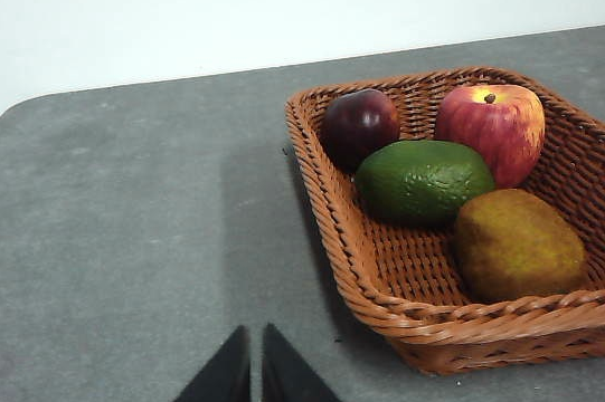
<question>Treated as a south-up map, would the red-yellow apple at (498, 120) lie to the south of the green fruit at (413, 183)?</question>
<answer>Yes</answer>
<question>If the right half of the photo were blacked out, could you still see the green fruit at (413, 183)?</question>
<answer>No</answer>
